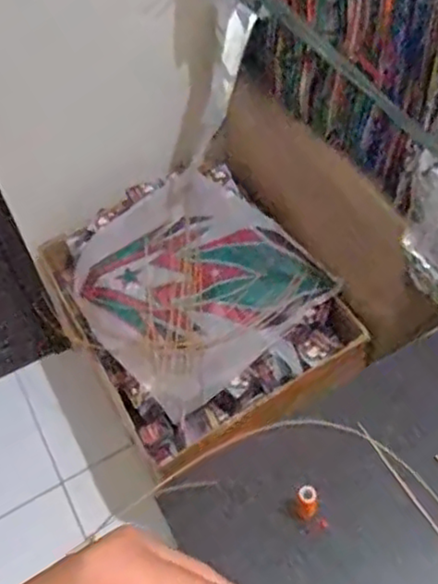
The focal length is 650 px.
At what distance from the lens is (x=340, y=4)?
0.85m

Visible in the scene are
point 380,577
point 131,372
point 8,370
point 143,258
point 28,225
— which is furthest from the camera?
point 8,370

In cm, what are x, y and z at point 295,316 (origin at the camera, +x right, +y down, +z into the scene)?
(13.5, 4.3, 115.6)

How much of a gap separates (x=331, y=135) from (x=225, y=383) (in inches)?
17.72

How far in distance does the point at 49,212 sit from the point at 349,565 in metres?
1.00

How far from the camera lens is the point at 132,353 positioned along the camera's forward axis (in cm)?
112.9

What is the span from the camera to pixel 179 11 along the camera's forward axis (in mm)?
1172

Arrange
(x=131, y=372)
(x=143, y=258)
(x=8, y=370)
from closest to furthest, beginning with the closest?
(x=131, y=372)
(x=143, y=258)
(x=8, y=370)

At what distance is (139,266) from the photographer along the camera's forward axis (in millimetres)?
1236

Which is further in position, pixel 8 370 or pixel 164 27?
pixel 8 370

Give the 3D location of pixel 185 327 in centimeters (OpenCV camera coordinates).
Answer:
(-5.8, 6.1, 113.0)

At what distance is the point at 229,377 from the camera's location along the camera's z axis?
3.686 ft

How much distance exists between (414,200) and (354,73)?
196 mm

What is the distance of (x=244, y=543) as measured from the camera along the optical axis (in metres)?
0.68

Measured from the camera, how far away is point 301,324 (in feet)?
3.82

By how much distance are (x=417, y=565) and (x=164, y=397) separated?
55.6 cm

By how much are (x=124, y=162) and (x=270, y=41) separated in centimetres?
50.1

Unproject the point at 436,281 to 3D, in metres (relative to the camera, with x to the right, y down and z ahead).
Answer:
(0.312, -0.015, 0.929)

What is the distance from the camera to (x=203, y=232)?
127.1 centimetres

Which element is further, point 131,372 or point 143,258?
point 143,258

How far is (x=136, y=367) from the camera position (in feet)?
3.68

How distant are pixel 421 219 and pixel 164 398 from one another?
1.694ft

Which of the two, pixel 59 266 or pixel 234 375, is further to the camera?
pixel 59 266
